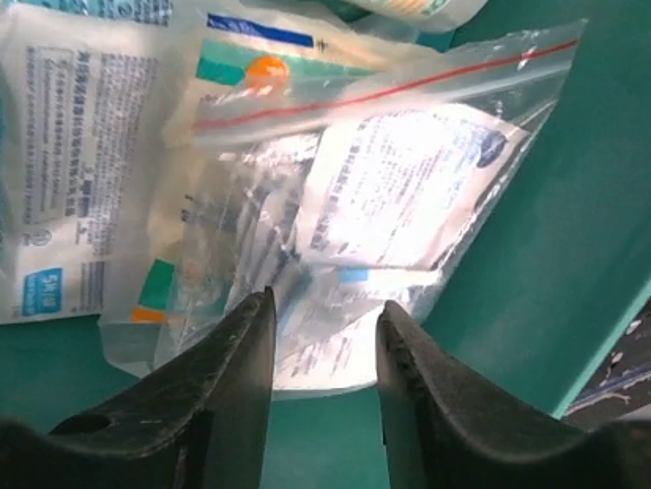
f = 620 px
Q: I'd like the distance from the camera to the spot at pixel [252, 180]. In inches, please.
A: 5.7 in
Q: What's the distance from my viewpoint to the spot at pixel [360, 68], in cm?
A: 13.9 cm
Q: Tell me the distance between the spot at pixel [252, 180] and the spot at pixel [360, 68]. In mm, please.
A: 35 mm
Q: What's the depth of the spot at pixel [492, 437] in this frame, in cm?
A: 6.8 cm
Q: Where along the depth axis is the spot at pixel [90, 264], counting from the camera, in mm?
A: 168 mm
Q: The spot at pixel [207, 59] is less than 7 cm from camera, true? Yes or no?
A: No
